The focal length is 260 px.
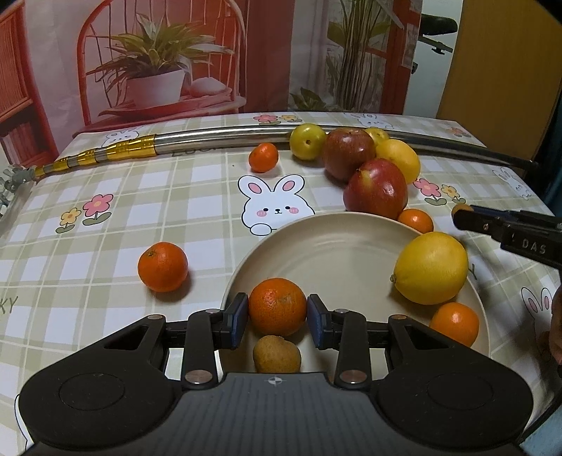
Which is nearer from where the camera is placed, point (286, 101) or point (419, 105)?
point (286, 101)

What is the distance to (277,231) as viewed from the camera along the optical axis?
199 mm

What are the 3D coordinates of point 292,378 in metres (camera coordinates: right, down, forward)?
(0.004, 0.036, 0.061)

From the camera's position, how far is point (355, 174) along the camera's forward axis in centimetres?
22.9

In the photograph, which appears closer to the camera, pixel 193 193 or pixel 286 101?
pixel 193 193

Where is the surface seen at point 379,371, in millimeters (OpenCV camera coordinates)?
(68, 87, 146)

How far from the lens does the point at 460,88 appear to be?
0.477 meters

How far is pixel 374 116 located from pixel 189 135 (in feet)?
1.217

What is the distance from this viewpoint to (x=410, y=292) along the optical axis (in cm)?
16.8

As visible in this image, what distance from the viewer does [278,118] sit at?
1.396 ft

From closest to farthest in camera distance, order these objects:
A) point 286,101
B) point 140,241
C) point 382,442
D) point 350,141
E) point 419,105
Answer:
point 382,442 → point 140,241 → point 350,141 → point 286,101 → point 419,105

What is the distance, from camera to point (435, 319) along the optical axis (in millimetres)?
157

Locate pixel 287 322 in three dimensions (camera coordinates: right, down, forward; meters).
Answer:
(0.006, 0.048, 0.142)

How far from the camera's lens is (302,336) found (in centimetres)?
16.8

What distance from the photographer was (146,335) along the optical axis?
7.8 cm

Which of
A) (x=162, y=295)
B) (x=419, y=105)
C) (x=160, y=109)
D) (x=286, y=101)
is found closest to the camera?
(x=162, y=295)

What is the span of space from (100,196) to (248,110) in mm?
482

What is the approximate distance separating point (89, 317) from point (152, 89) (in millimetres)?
556

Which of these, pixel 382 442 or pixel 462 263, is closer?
pixel 382 442

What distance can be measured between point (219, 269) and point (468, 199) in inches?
13.27

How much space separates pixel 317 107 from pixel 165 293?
654 mm

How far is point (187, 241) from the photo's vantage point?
22.8 centimetres

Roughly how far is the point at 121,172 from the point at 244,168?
0.558ft
